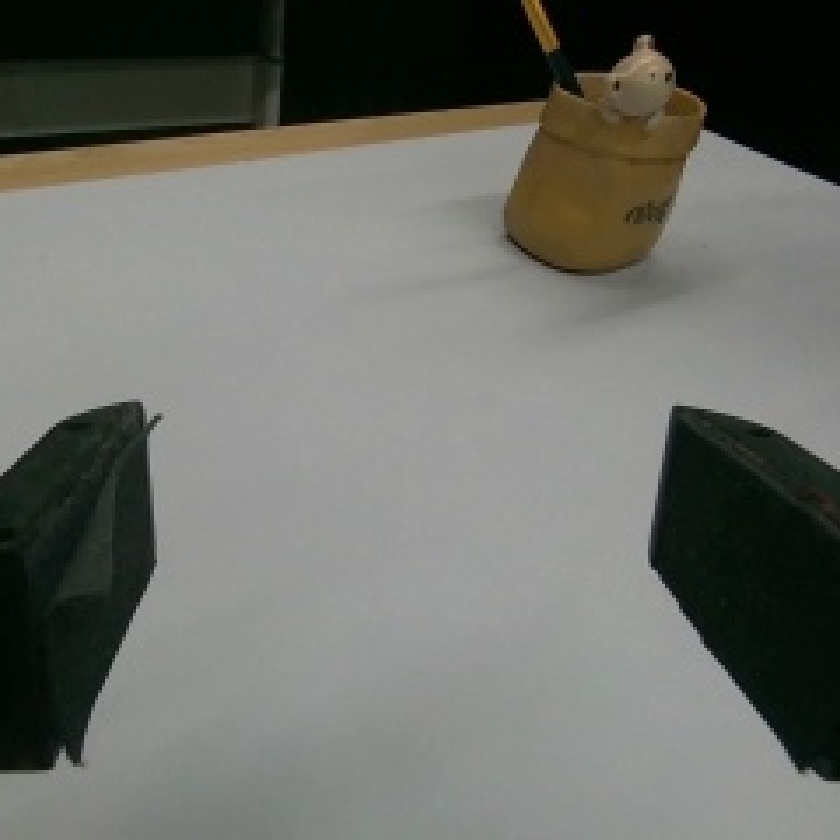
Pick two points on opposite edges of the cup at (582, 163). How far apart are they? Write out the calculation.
True size ~ 7.5 cm
Endpoints: (529, 143), (672, 199)
Size in pixels = sqrt((672 - 529)**2 + (199 - 143)**2) = 154 px
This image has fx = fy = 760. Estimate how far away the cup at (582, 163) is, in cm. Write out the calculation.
Depth = focal length * true size / size in pixels = 760 * 7.5 / 154 = 37.0 cm
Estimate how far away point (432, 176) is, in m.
0.467
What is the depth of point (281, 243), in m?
0.375
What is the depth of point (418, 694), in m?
0.192
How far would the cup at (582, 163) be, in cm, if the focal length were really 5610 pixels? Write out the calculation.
Depth = focal length * true size / size in pixels = 5610 * 7.5 / 154 = 273.2 cm
